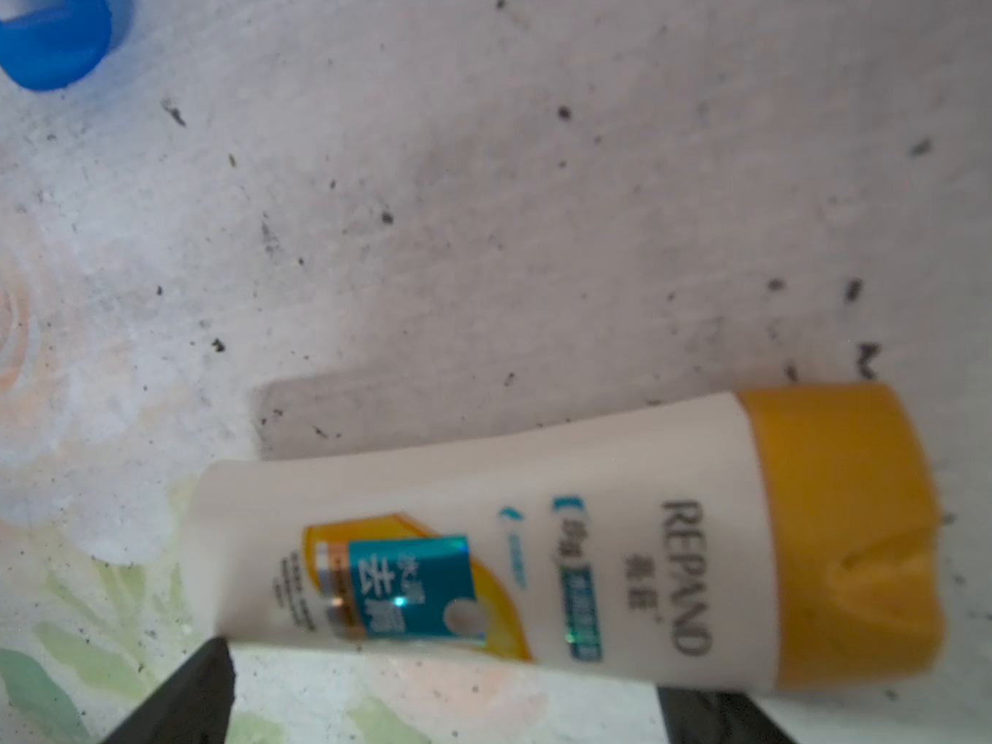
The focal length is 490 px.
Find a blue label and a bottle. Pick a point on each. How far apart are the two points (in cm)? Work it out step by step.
Blue label: at (414, 578), depth ≈ 8.2 cm
Bottle: at (703, 542), depth ≈ 6.7 cm
Gap in the image plane ≈ 4.2 cm
Depth gap = 8.2 − 6.7 = 1.5 cm
Total distance = √(gap in the image plane² + depth gap²) = √(4.2² + 1.5²) = 4.5 cm
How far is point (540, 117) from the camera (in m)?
0.085
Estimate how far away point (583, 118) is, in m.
0.083
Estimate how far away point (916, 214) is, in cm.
7.3
